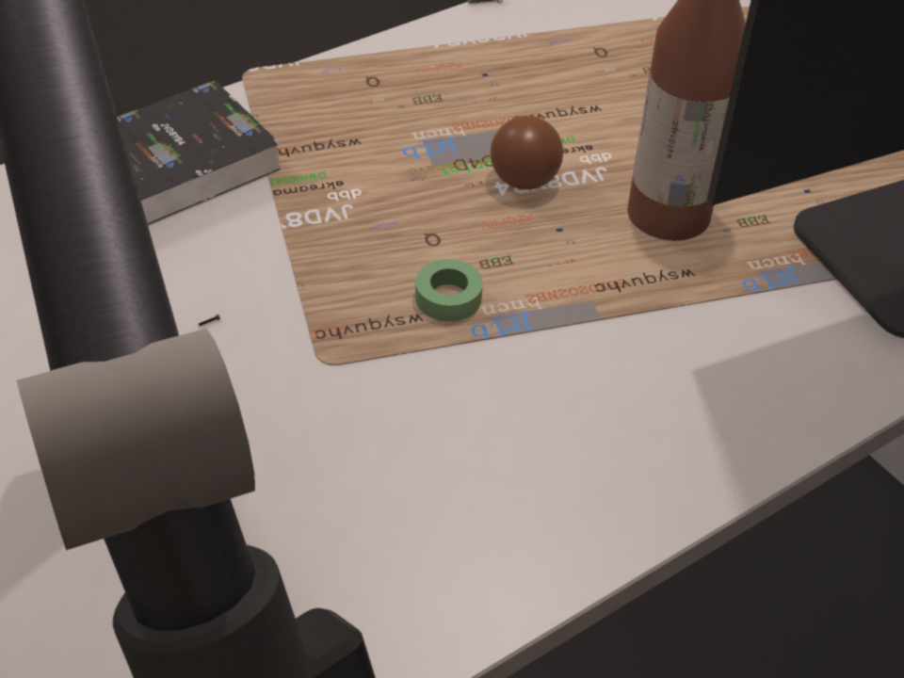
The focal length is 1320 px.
How far does the camera sit from the ball at (526, 153)? In centimeters, please. Format: JSON
Answer: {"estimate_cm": 116.9}
Determine whether the spot at (736, 225) is positioned at a distance of less than 50 cm from the camera. Format: JSON
Answer: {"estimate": false}
Say the depth of the spot at (216, 99). In centimeters, please. Format: JSON
Answer: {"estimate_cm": 124.9}
What is the Euclidean distance between the ball at (526, 153) and the book at (194, 149)? In centimeters, please. Format: JSON
Answer: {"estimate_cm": 30.1}
The spot at (216, 99) from the spot at (266, 163), distance? In centimeters, please. Format: JSON
Answer: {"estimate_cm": 9.1}
Find the distance between the book at (194, 149) and the camera. In centimeters, please. Format: JSON
Answer: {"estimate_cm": 119.6}
